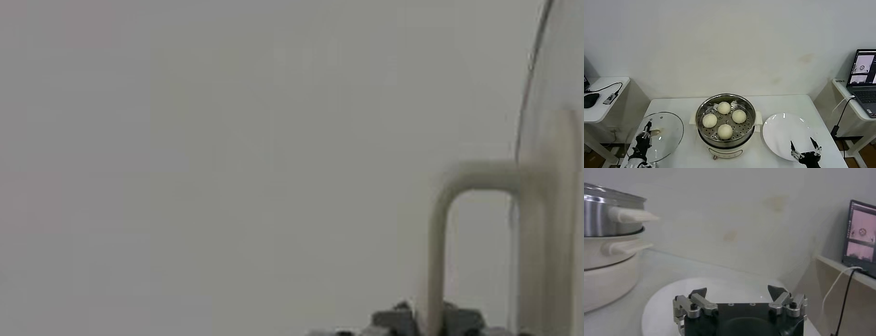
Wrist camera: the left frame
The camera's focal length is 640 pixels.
Guess how far the spot at pixel (276, 134) is from the lens. I need it in cm. Say it as you would aloud.
fifty-eight centimetres
i need the depth for the spot at pixel (149, 290)
I need it in cm. Say it as you would aloud.
sixty-three centimetres
Depth of the spot at pixel (206, 6) from the viewer, in cm? Say it as you would aloud.
fifty-seven centimetres
Is it more than 30 centimetres from the camera to the spot at pixel (265, 157)?
yes
